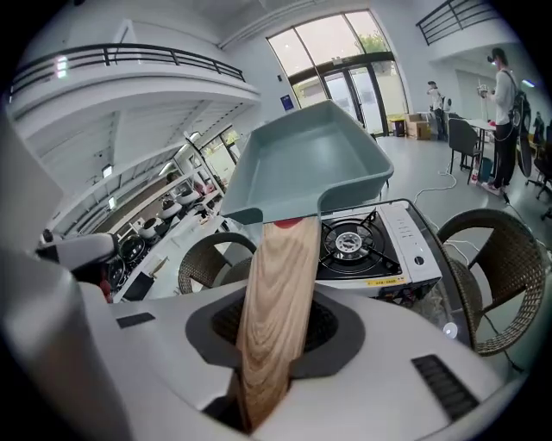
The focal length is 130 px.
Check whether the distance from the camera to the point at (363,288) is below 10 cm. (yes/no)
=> no
